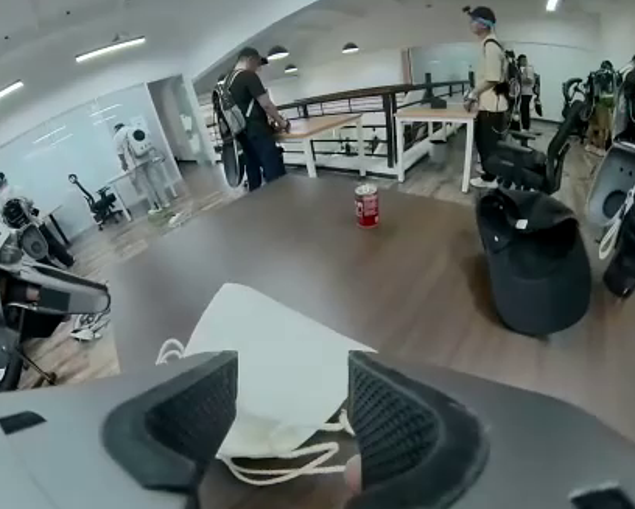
Judging by eye, the point at (270,279) is 46 centimeters from the camera.
Judging by eye, the point at (164,220) is 285 centimeters from the camera.
Judging by eye, the point at (226,87) is 155 centimeters from the camera.
